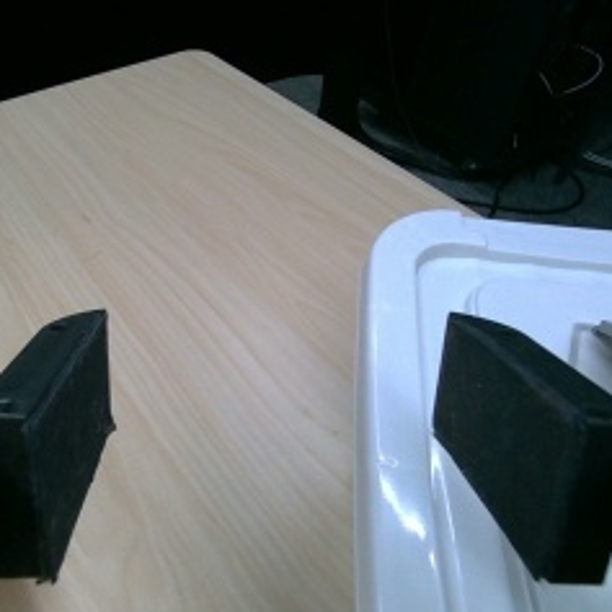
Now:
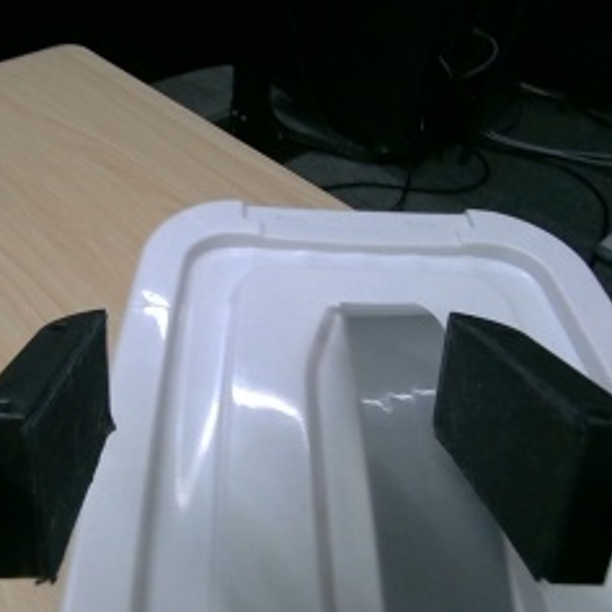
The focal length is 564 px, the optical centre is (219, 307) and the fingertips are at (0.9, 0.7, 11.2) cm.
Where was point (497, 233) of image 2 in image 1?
out of view
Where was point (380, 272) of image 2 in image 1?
out of view
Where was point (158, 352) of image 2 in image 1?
[413, 358]
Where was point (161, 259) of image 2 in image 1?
[392, 265]
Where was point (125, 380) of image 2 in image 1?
[385, 383]
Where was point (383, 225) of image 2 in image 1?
[609, 244]
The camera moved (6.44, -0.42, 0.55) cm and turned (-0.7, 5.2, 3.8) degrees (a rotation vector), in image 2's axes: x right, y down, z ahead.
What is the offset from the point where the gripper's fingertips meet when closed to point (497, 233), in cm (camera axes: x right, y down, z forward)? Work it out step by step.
Same point in image 1: out of view, so can't triangulate
Depth: about 22.3 cm
Right of the camera = (x - centre x) * depth / focal length = (497 - 219) * 22.3 / 564 = 11.0 cm
Down from the camera = (y - centre y) * depth / focal length = (233 - 307) * 22.3 / 564 = -2.9 cm
From the fingertips = (right, down, depth) - fingertips = (11.0, -2.9, 22.3) - (0.9, 0.7, 11.2) = (10.1, -3.6, 11.1) cm
Between the fingers? no
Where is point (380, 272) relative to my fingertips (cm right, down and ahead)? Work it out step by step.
Same point in image 1: out of view, so can't triangulate
Depth: about 21.4 cm
Right of the camera = (x - centre x) * depth / focal length = (380 - 219) * 21.4 / 564 = 6.1 cm
Down from the camera = (y - centre y) * depth / focal length = (272 - 307) * 21.4 / 564 = -1.3 cm
From the fingertips = (right, down, depth) - fingertips = (6.1, -1.3, 21.4) - (0.9, 0.7, 11.2) = (5.2, -2.0, 10.2) cm
Between the fingers? no
